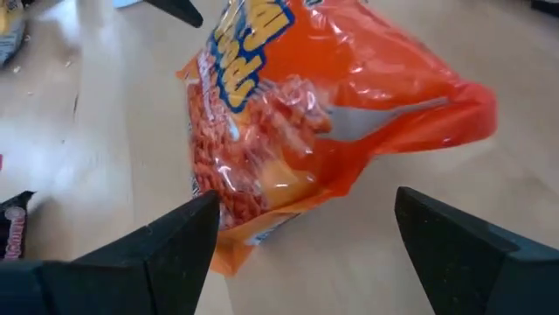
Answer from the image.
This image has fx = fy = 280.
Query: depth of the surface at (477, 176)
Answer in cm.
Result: approximately 12.1cm
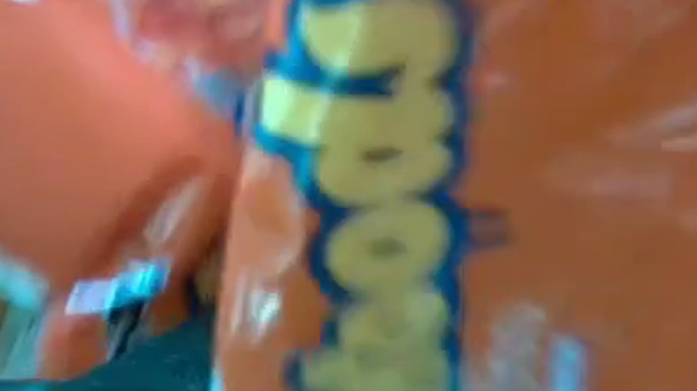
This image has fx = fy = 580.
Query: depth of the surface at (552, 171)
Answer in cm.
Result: approximately 5.8cm
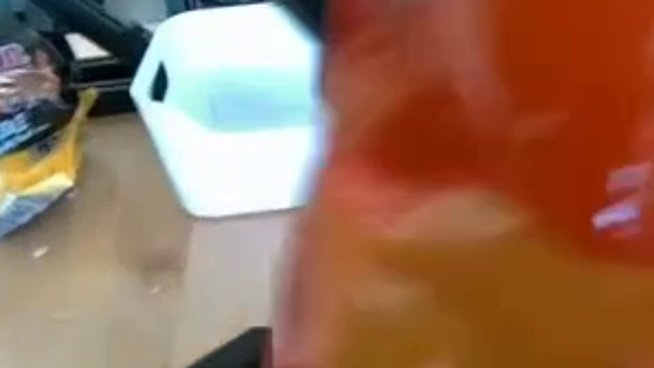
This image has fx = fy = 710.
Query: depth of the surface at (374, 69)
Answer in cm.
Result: approximately 6.8cm
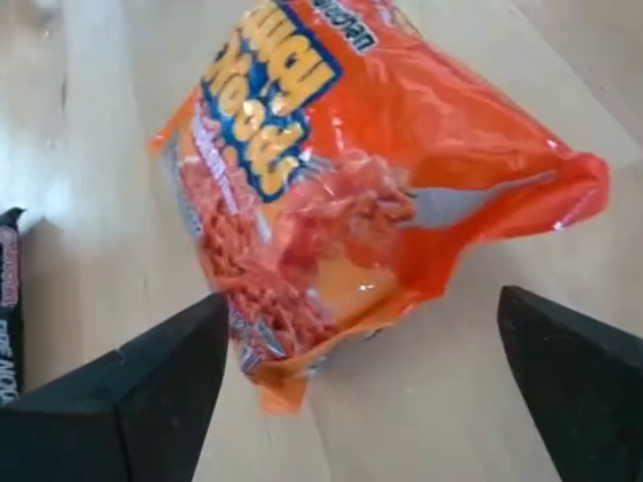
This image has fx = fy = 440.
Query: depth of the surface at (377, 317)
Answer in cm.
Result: approximately 11.4cm
